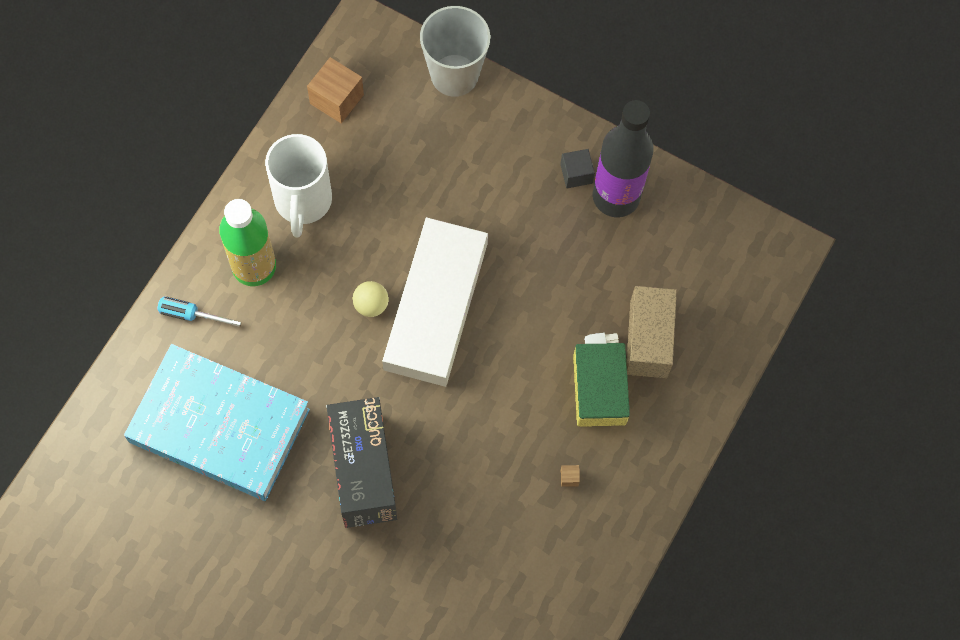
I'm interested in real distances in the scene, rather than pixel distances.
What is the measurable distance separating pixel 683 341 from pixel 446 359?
0.290m

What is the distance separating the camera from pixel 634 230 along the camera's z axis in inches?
82.34

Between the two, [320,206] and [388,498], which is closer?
[388,498]

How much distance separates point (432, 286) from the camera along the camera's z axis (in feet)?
6.634

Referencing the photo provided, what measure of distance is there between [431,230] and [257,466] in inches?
13.89

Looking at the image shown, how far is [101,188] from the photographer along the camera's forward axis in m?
3.023

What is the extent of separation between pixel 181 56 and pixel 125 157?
222mm

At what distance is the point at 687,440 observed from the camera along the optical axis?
2.004 m

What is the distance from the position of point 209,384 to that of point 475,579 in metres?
0.384

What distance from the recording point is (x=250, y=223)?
192.4 centimetres

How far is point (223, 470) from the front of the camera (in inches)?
76.71

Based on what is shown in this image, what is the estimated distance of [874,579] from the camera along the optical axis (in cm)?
281.8

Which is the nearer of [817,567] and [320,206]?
[320,206]

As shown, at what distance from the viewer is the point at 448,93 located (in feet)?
7.017

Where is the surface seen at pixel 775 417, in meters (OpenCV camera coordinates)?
(0.506, 0.167, 2.907)

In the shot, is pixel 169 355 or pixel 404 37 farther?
pixel 404 37

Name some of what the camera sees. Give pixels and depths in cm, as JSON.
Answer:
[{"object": "box", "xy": [651, 332], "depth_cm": 198.9}]

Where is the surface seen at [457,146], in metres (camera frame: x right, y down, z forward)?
(-0.028, -0.217, 2.124)
